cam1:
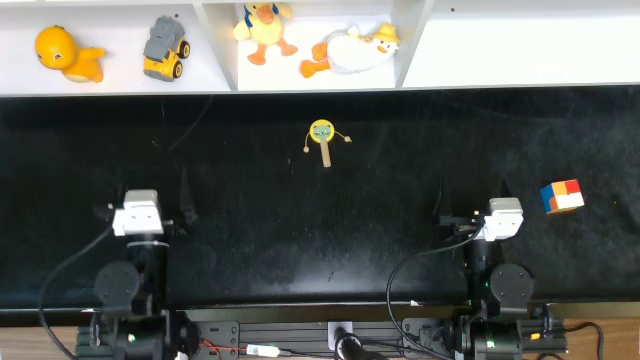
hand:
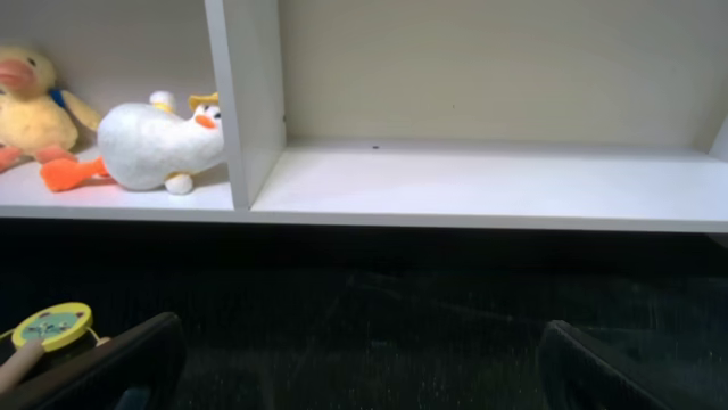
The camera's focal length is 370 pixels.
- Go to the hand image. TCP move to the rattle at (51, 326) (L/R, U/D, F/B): left: 26 centimetres, down: 15 centimetres and forward: 14 centimetres
